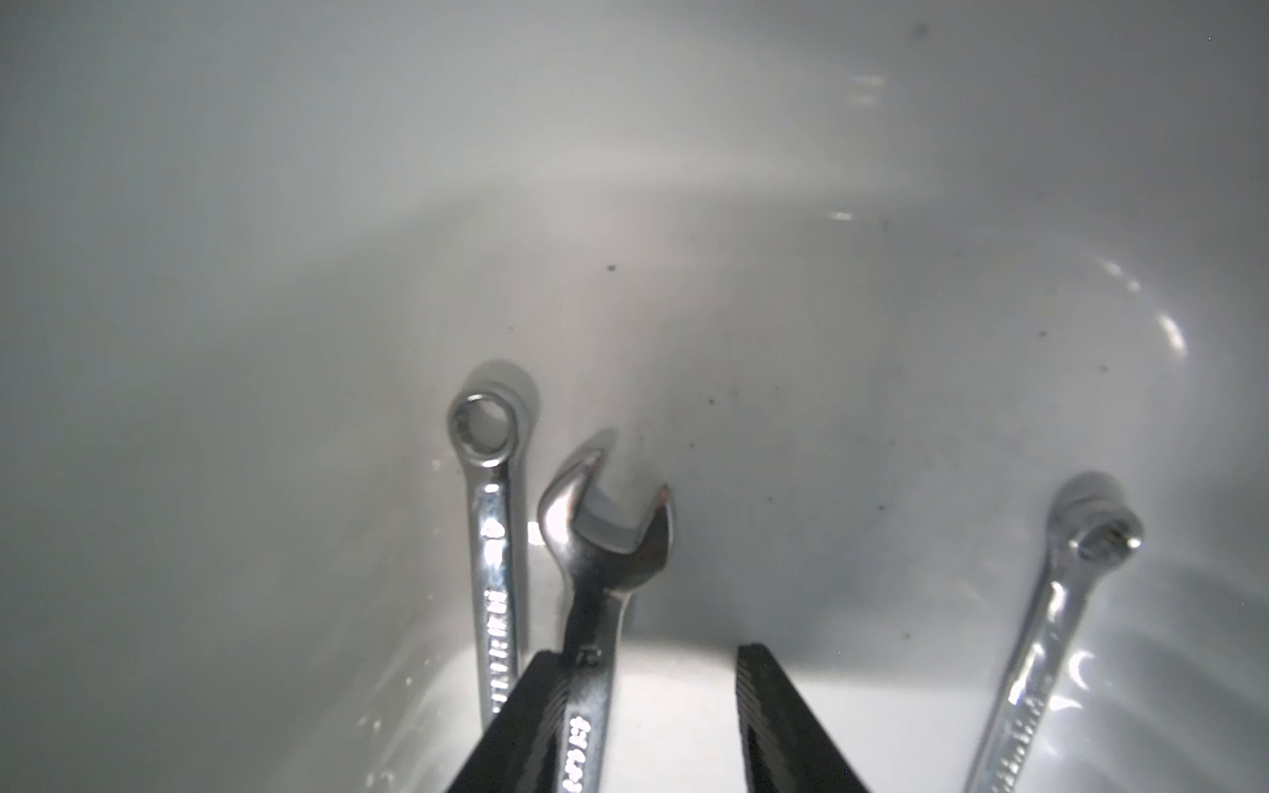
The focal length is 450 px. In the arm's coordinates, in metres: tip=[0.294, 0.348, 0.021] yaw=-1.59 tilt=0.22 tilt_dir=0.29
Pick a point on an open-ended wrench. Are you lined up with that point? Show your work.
Open-ended wrench: at (603, 571)
Where the gripper would land: (643, 644)
Gap right in the image ≈ -0.008 m
Gap up in the image ≈ 0.020 m
Image right, in the arm's axes = (cos(yaw), sin(yaw)) = (cos(-1.59), sin(-1.59)) = (-0.019, -1.000)
Image up, in the arm's axes = (-sin(yaw), cos(yaw)) = (1.000, -0.019)
Move = gap right × image right + gap up × image up = -0.008 × (-0.019, -1.000) + 0.020 × (1.000, -0.019) = (0.020, 0.008) m
Goal = tip + move = (0.294, 0.348) + (0.020, 0.008) = (0.314, 0.356) m
Distance to move = √(0.020² + 0.008²) = 0.022 m
Lined up (within 0.02 m)? 0.022 ≥ 0.02, so no
